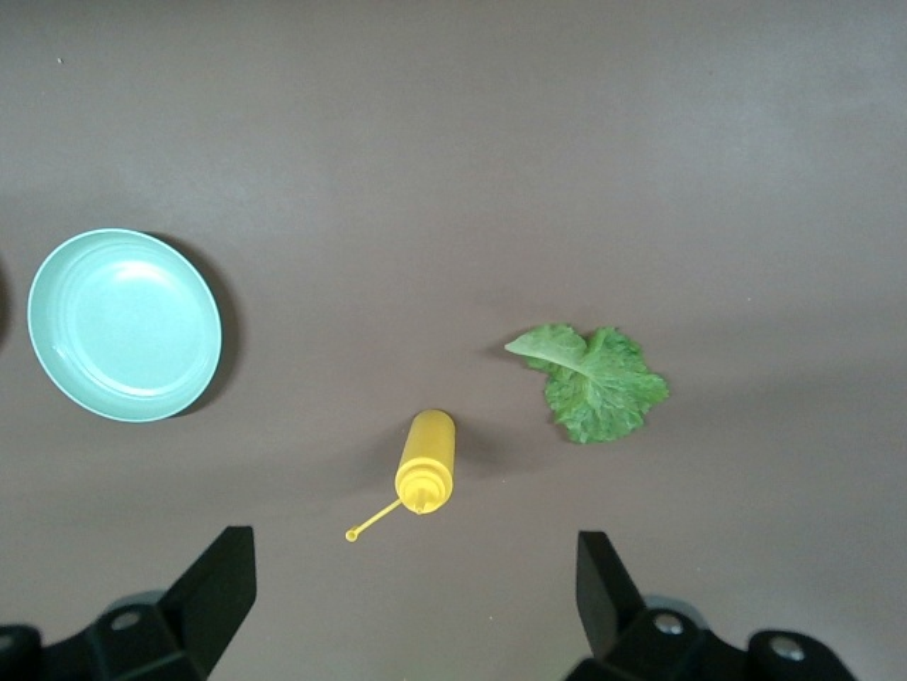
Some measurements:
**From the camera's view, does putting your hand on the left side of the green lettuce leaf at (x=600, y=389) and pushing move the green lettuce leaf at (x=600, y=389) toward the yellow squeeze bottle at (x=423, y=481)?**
no

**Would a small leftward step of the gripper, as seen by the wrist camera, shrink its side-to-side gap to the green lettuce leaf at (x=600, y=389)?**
no

